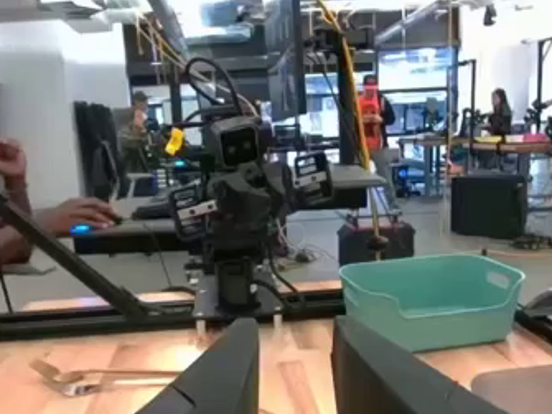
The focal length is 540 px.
<question>A hand reaching in from which edge of the photo is less likely to knock the teal bin at pixel (442, 289), right or left?</question>
<answer>left</answer>
<question>If you stood in front of the camera looking at it, would the teal bin at pixel (442, 289) be on your right?</question>
<answer>no</answer>
